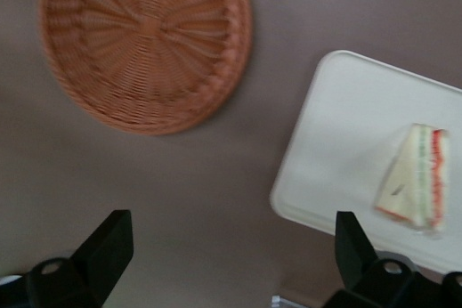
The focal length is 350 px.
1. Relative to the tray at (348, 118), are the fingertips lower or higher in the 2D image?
lower
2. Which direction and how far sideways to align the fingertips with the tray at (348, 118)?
5.4 inches to the right
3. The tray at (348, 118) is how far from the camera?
19.6 inches
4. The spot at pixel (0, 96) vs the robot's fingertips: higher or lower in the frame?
higher
